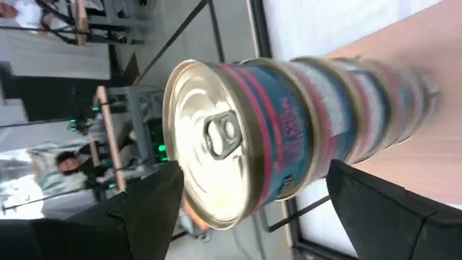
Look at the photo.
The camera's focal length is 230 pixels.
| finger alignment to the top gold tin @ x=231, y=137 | 1.1 cm left, then 2.0 cm up |
